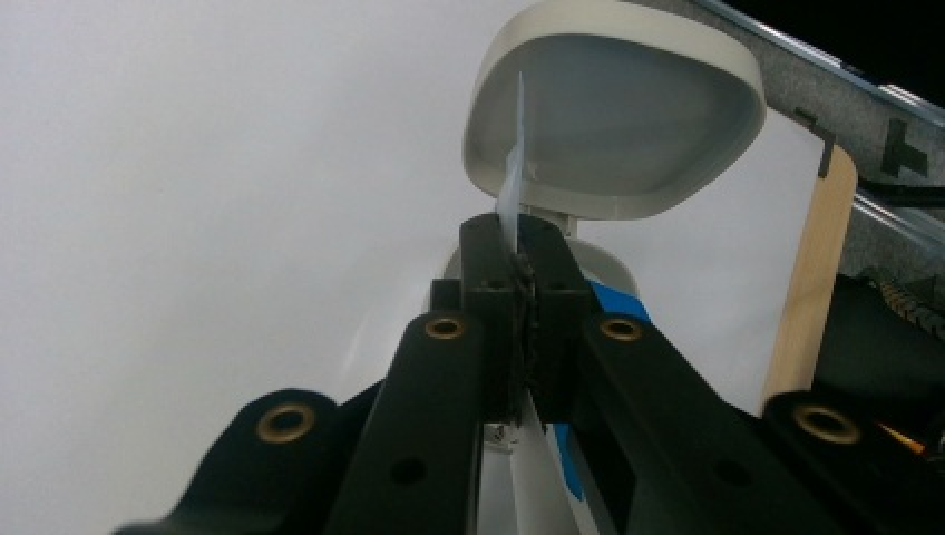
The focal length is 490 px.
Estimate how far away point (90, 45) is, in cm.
27.6
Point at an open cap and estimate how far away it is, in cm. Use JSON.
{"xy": [622, 123], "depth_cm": 13.6}
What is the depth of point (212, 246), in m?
0.253
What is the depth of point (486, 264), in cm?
9.7
